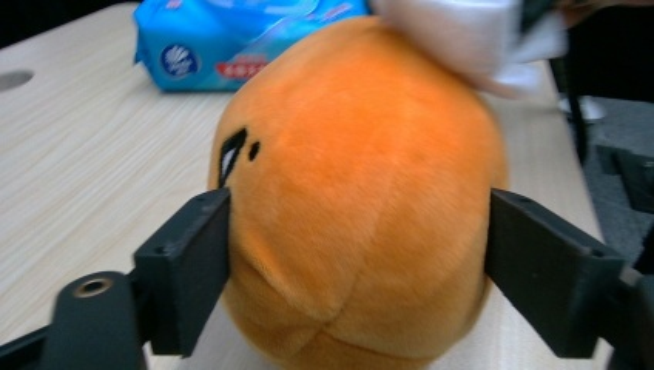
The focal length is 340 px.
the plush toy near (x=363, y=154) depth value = 2.9 inches
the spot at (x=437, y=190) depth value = 2.9 inches
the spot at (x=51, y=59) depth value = 14.6 inches
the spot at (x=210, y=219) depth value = 2.9 inches
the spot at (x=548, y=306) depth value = 2.8 inches
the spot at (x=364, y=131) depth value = 3.0 inches
